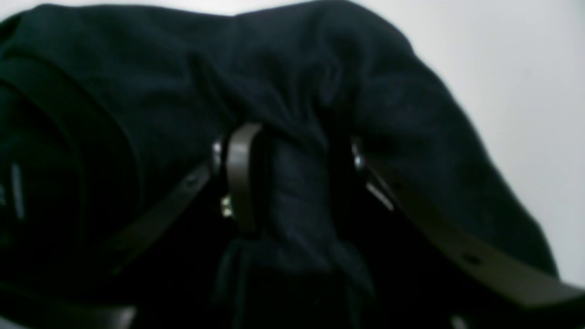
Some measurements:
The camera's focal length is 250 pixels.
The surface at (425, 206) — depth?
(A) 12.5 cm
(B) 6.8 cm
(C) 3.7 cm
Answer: (B) 6.8 cm
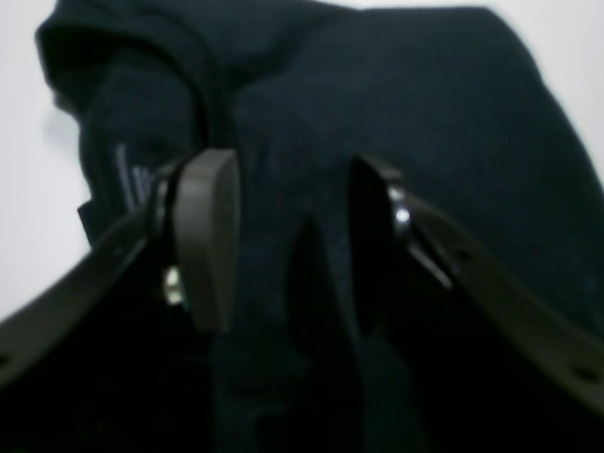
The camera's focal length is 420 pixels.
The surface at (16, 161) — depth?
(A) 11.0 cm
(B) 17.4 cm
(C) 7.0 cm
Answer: (B) 17.4 cm
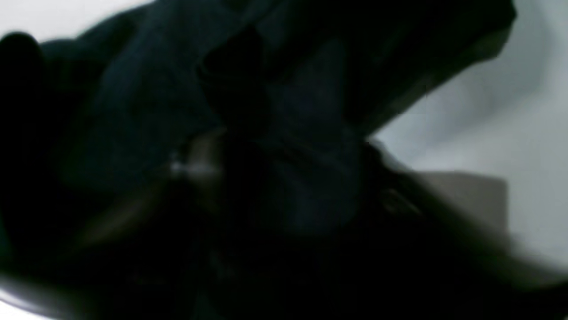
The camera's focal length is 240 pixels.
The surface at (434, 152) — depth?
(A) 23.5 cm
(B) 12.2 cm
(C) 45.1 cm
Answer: (B) 12.2 cm
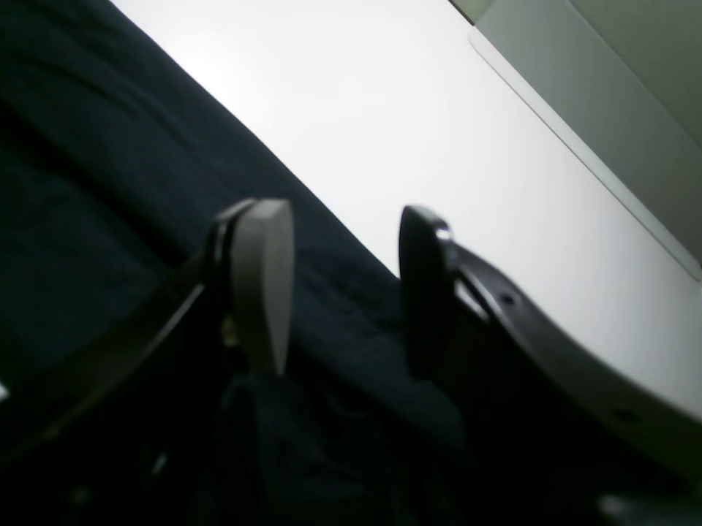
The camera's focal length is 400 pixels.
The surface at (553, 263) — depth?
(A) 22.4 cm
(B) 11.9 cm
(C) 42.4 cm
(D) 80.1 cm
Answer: (C) 42.4 cm
